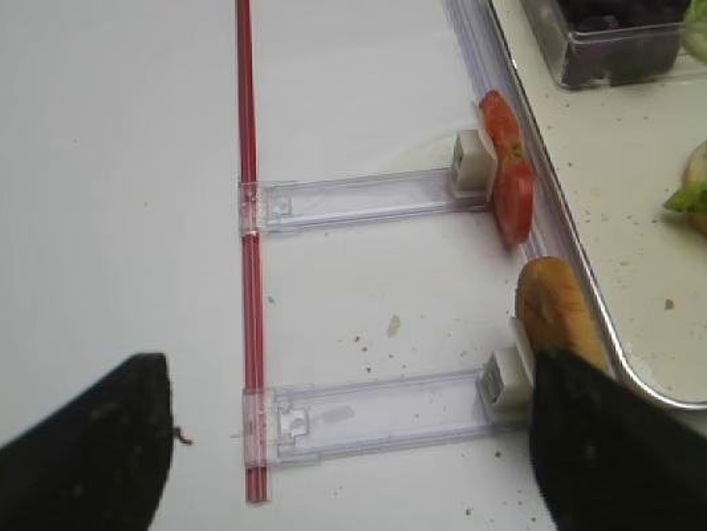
Q: Can you tell how much farther the camera is from the spot at <551, 48> than from the spot at <460, 230>? In centimetres, please. Answer in a sentence.
A: From the viewpoint, the spot at <551, 48> is farther than the spot at <460, 230> by approximately 6.4 centimeters.
Q: I'd like the distance from the camera to the spot at <84, 17>. In centimetres, please. Answer in a sentence.
A: In camera coordinates, the spot at <84, 17> has a depth of 50.9 centimeters.
Q: what is distance between the spot at <395, 274> and the spot at <13, 312>
In centimetres, please. Answer in a sentence.
A: The spot at <395, 274> and the spot at <13, 312> are 21.9 centimeters apart.
